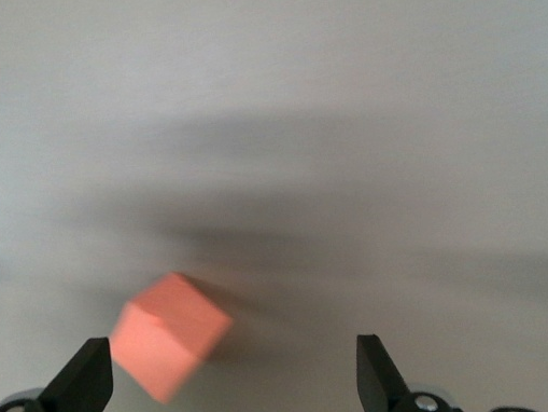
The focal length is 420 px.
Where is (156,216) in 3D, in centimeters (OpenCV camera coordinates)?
(-9.9, 0.8, 35.0)

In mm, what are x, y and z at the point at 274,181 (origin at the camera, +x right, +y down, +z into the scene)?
(0, -18, 305)

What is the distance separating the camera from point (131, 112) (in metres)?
0.334

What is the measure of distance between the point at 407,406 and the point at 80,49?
354 millimetres

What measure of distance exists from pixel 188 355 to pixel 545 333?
23.1cm

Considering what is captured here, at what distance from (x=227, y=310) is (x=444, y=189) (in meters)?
0.193

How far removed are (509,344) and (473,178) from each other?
0.111 metres

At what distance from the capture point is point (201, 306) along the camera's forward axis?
33.4cm

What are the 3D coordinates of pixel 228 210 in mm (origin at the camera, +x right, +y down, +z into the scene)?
(-35, 4, 324)

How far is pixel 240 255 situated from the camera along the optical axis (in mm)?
330

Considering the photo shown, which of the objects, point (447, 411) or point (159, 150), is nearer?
point (447, 411)

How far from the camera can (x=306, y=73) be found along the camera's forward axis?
0.278 m

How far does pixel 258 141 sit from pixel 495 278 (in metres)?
0.180

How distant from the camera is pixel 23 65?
366 millimetres

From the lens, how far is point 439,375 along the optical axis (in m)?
0.297

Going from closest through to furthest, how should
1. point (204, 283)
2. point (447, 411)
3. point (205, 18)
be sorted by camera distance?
point (447, 411) → point (205, 18) → point (204, 283)

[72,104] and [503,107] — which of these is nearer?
[503,107]

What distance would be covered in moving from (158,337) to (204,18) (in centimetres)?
23.0

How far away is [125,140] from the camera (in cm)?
34.3

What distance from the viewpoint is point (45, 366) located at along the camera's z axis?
45.3 cm

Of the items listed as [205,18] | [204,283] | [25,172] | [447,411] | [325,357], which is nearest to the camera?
[447,411]

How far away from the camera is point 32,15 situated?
350 millimetres

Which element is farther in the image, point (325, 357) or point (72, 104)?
point (72, 104)
